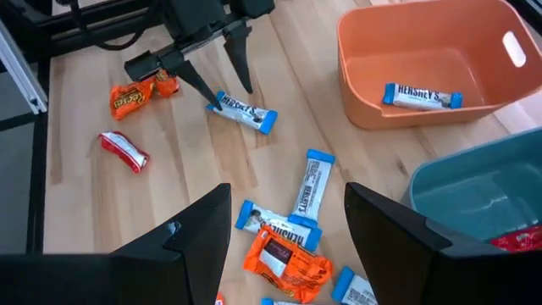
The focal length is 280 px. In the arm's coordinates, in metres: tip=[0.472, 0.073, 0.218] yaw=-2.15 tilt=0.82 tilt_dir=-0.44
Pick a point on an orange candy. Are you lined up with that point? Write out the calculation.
Orange candy: pixel (298, 270)
Spot straight below the gripper: (308, 252)
Gap right in the picture ≈ -0.011 m
Gap up in the picture ≈ -0.018 m
Picture right, in the arm's axes = (cos(yaw), sin(yaw)) = (cos(-2.15), sin(-2.15)) = (-0.547, -0.837)
Picture up, in the arm's axes = (-sin(yaw), cos(yaw)) = (0.837, -0.547)
Move = gap right × picture right + gap up × picture up = -0.011 × (-0.547, -0.837) + (-0.018) × (0.837, -0.547) = (-0.009, 0.019) m
Goal = tip + move = (0.472, 0.073) + (-0.009, 0.019) = (0.463, 0.092) m
Length of the move = √((-0.009)² + 0.019²) = 0.021 m
Lined up (within 0.02 m)? 0.021 ≥ 0.02, so no
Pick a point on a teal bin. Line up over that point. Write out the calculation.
Teal bin: pixel (475, 190)
Spot straight below the gripper: (308, 252)
Gap right in the picture ≈ 0.193 m
Gap up in the picture ≈ 0.065 m
Picture right, in the arm's axes = (cos(yaw), sin(yaw)) = (cos(-2.15), sin(-2.15)) = (-0.547, -0.837)
Picture up, in the arm's axes = (-sin(yaw), cos(yaw)) = (0.837, -0.547)
Move = gap right × picture right + gap up × picture up = 0.193 × (-0.547, -0.837) + 0.065 × (0.837, -0.547) = (-0.051, -0.197) m
Goal = tip + move = (0.472, 0.073) + (-0.051, -0.197) = (0.421, -0.124) m
Length of the move = √((-0.051)² + (-0.197)²) = 0.203 m
Lined up already (within 0.02 m)? 0.203 ≥ 0.02, so no
